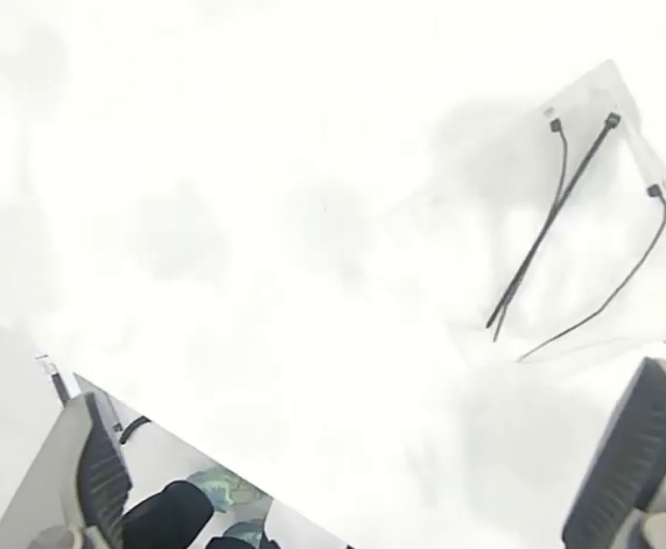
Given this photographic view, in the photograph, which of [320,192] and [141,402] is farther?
[141,402]

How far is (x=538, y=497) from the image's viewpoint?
24.2 centimetres

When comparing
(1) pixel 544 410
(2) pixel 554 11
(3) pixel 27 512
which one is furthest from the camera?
(1) pixel 544 410

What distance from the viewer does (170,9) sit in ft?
0.920

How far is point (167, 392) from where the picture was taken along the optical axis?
0.340 m

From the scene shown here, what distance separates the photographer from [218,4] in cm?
26.9

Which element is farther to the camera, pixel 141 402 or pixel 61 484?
pixel 141 402

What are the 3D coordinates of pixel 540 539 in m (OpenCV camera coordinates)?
(0.108, 0.139, 0.245)

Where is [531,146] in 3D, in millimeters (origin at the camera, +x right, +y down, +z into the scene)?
(81, -49, 218)

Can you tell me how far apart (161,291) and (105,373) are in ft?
0.294

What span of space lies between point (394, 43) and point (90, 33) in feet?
0.564

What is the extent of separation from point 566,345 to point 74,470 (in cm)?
20.1

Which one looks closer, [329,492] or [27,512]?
[27,512]

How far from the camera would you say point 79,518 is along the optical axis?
83 millimetres

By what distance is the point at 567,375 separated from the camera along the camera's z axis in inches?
8.90

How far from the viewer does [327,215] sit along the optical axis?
264mm

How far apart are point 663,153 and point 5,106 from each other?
35.7cm

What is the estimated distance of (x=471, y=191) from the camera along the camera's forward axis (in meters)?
0.232

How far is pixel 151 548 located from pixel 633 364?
1.045m

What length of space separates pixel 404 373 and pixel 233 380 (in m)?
0.110

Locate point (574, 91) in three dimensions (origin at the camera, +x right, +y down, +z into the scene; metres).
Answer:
(0.092, -0.067, 0.208)

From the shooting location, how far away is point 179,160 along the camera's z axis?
0.297 metres

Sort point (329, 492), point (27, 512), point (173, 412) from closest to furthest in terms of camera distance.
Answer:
point (27, 512) < point (329, 492) < point (173, 412)
